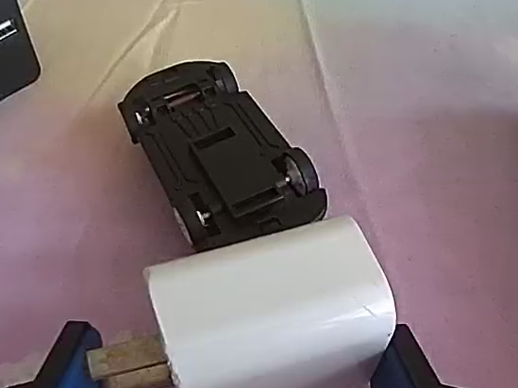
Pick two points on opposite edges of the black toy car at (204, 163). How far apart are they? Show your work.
True size ≈ 3.3 cm
Edge pixels: (164, 187), (272, 125)
Size in the image = √((272 - 164)² + (187 - 125)²) = 125 px
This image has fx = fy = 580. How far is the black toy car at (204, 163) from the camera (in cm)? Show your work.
Distance = focal length · true size / size in the image = 580 · 3.3 / 125 = 15.3 cm
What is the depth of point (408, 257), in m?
0.15
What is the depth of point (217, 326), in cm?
9.9
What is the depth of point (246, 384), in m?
0.10
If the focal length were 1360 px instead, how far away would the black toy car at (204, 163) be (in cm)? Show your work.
Distance = focal length · true size / size in the image = 1360 · 3.3 / 125 = 35.9 cm
